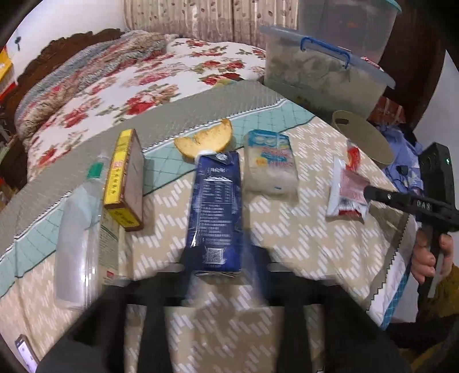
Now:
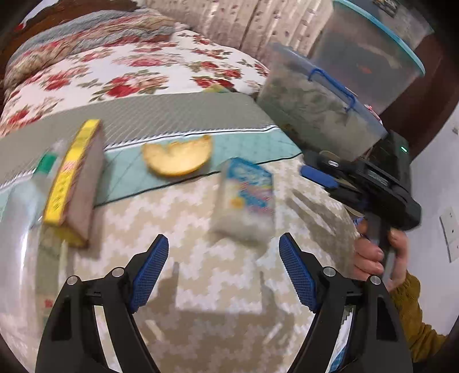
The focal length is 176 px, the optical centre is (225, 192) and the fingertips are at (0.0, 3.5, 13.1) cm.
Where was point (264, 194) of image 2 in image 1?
[283, 152]
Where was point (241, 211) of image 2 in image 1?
[265, 167]
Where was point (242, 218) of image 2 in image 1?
[267, 172]
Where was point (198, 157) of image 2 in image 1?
[223, 139]
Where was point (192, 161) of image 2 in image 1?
[218, 143]
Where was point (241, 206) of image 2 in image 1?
[264, 163]
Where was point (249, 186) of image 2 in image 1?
[269, 148]
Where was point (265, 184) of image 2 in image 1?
[283, 144]
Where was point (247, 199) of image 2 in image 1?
[269, 158]
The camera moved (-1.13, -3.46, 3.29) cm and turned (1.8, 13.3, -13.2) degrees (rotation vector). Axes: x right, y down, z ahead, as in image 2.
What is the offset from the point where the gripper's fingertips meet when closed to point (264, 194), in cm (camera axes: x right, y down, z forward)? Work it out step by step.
Same point in image 1: (283, 152)
Lens distortion: too large to triangulate
Depth ~ 19.6 cm
Right of the camera = (x - centre x) * depth / focal length = (264 - 225) * 19.6 / 176 = 4.3 cm
Down from the camera = (y - centre y) * depth / focal length = (194 - 192) * 19.6 / 176 = 0.2 cm
Offset = (right, down, depth) - fingertips = (4.3, 0.2, 19.6) - (0.0, 3.5, 13.1) = (4.3, -3.3, 6.5) cm
Between the fingers? no
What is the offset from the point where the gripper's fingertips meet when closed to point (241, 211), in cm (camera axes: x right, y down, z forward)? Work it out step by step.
Same point in image 1: (265, 167)
Lens distortion: small
Without the rotation = (265, 167) rotated by (-1.8, -13.3, 13.2) degrees = (228, 178)
Shift in y = 178 - 211 = -33 px
Pixels from centre = 178 - 192 = -14 px
Depth = (focal length * move down - pixels from centre * move ahead) / shift = (176 * (-3.46) - (-14) * 3.29) / (-33) = (-608.96 - (-46.06)) / (-33) = -562.9 / (-33) = 17.1 cm
Right of the camera = (x - centre x) * depth / focal length = (241 - 225) * 17.1 / 176 = 1.6 cm
Down from the camera = (y - centre y) * depth / focal length = (211 - 192) * 17.1 / 176 = 1.8 cm
Offset = (right, down, depth) - fingertips = (1.6, 1.8, 17.1) - (0.0, 3.5, 13.1) = (1.6, -1.7, 4.0) cm
Between the fingers? no
